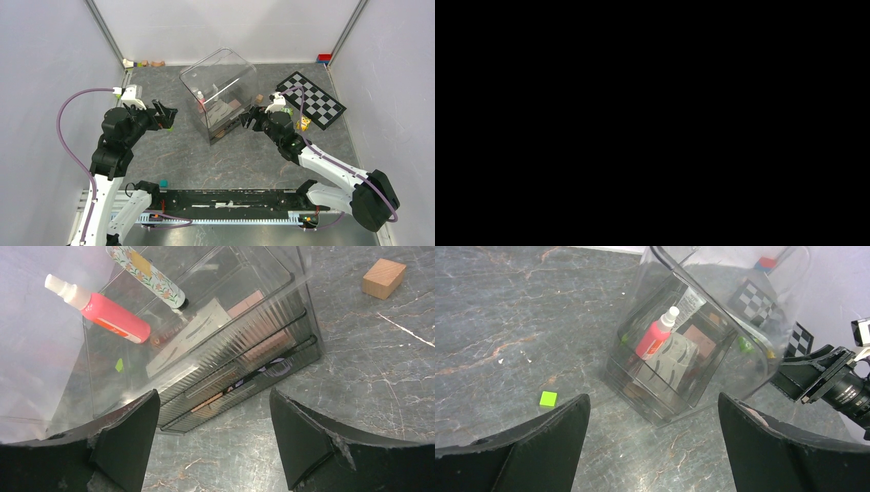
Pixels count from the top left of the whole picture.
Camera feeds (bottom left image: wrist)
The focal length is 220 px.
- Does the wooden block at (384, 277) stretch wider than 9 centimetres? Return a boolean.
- false
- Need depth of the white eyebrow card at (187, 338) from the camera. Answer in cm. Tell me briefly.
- The camera is 31.5 centimetres from the white eyebrow card at (187, 338).
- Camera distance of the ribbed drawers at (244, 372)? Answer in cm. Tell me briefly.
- 26.1 centimetres.
